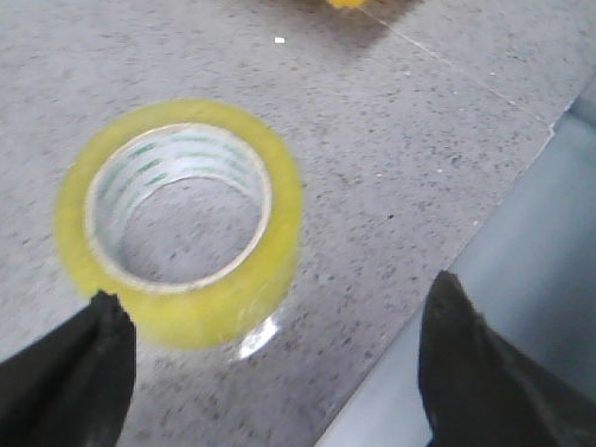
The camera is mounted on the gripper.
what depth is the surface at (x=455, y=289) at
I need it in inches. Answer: About 4 in.
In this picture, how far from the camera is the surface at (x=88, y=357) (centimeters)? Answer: 9 cm from the camera.
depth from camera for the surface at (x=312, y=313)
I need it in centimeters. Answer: That's 29 cm.
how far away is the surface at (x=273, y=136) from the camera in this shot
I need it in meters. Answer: Roughly 0.27 m.
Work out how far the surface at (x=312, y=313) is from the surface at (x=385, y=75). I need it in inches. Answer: I'd say 6 in.
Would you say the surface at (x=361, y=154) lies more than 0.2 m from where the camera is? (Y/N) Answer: Y
